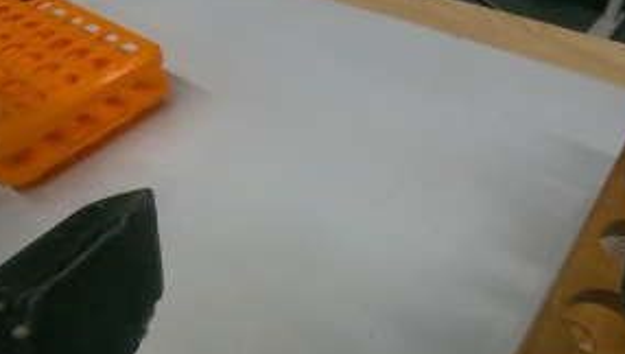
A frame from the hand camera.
Query: Give the depth of the point at (545,265) relative to the camera. Give it in cm.
Result: About 23.1 centimeters.
Query: What distance is the point at (204,250) from the camera at, in cm?
Result: About 26.0 centimeters.
Query: distance from camera to the point at (534,164), in cm?
Result: About 27.9 centimeters.
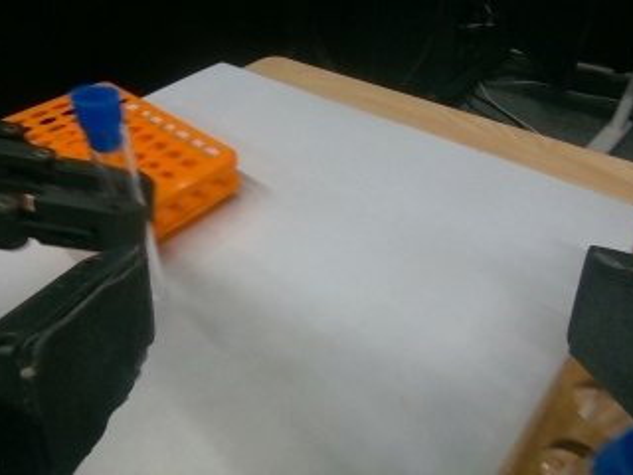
Query: Give the depth of the point at (511,303) relative to the camera. Give it in cm.
Result: About 28.4 centimeters.
Query: What distance is the point at (507,345) from the camera at, in cm?
Result: About 26.2 centimeters.
Query: distance from camera to the point at (428,234), in cm?
Result: About 33.6 centimeters.
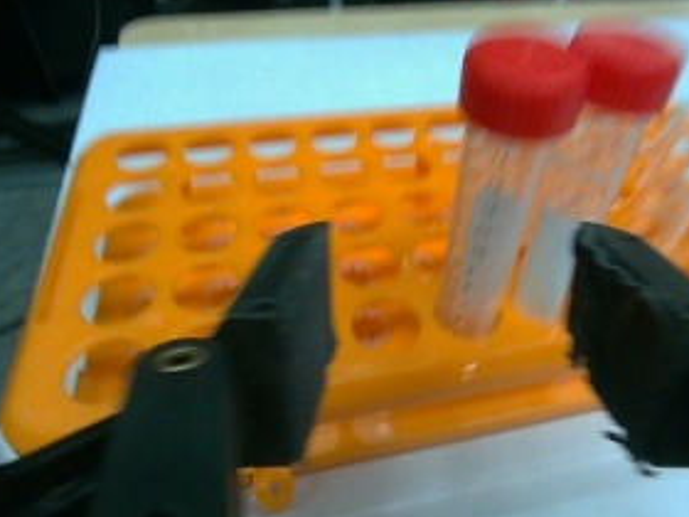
Query: Give the depth of the point at (87,328) relative to the camera. Give it in cm.
Result: About 14.2 centimeters.
Query: What distance is the point at (102,387) from the camera at, in cm?
Result: About 13.8 centimeters.
Query: distance from camera to the point at (542,235), in cm?
Result: About 12.1 centimeters.
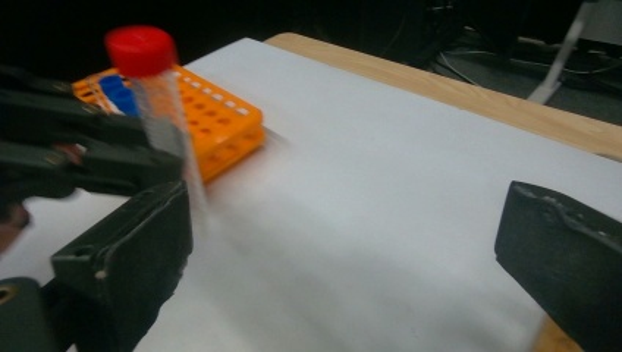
Query: Give the depth of the point at (379,162) relative to the camera. Give it in cm.
Result: About 32.1 centimeters.
Query: What distance is the point at (345,60) from the camera at, in cm?
Result: About 52.5 centimeters.
Query: distance from camera to the point at (370,60), in cm?
Result: About 52.0 centimeters.
